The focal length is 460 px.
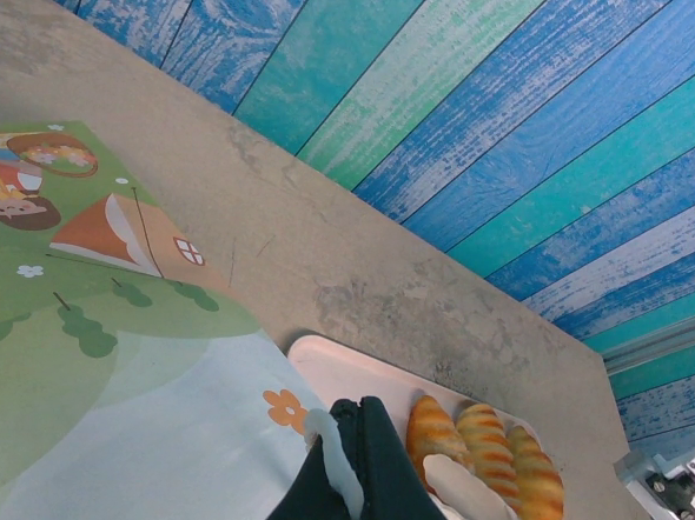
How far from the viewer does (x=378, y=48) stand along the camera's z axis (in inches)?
20.11

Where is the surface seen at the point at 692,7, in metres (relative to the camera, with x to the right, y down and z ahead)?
(0.348, -0.255, 0.457)

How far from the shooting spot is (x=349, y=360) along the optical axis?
1.544ft

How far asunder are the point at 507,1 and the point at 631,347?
71.1 cm

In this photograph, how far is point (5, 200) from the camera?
22.3 cm

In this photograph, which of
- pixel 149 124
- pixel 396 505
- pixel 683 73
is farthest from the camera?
pixel 683 73

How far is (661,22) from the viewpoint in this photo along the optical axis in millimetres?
469

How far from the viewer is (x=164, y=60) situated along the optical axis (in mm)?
533

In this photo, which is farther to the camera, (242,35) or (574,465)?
(574,465)

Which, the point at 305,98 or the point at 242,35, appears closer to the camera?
the point at 242,35

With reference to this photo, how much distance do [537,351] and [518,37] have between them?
47.2 cm

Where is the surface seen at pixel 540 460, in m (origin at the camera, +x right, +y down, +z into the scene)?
(0.220, 0.229, 0.517)

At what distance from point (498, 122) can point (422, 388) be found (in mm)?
336

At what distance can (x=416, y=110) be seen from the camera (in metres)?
0.562

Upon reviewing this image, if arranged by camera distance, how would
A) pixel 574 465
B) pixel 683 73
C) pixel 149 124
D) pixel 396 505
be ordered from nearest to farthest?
pixel 396 505
pixel 149 124
pixel 683 73
pixel 574 465

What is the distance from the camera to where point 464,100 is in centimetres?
54.8

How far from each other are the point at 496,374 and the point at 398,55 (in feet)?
1.408

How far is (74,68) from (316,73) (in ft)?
0.811

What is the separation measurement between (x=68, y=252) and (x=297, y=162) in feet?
1.311

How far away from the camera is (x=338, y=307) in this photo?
1.659 feet

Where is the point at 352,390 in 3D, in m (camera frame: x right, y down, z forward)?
(0.005, 0.129, 0.456)

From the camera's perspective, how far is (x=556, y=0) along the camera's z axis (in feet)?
1.518
